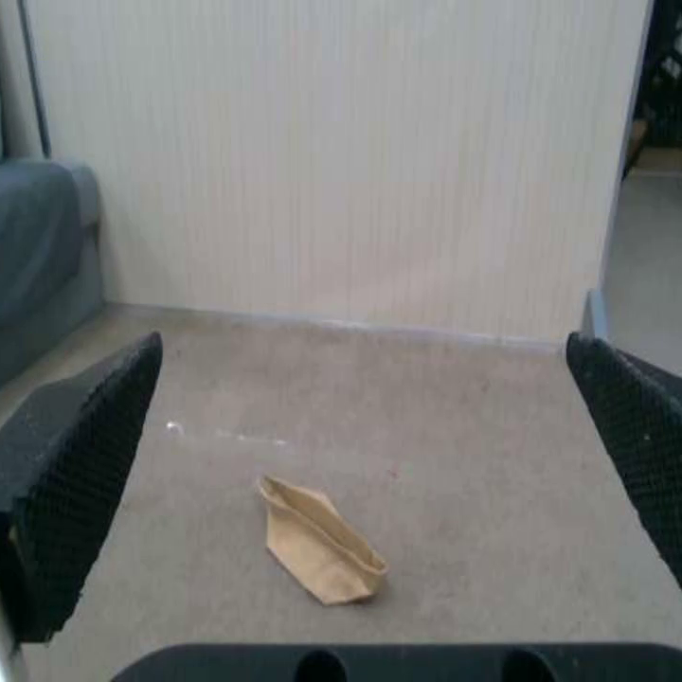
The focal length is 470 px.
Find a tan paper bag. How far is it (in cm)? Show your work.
Position in the image: (320, 543)
Edge pixels: (260, 481), (364, 599)
Size in pixels = √((364 - 260)² + (599 - 481)²) = 157 px
True size ≈ 21.0 cm
Depth = focal length × true size / size in pixels = 470 × 21.0 / 157 = 62.9 cm
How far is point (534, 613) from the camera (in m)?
0.533
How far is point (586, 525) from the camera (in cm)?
63.4
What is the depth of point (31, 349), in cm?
101.7
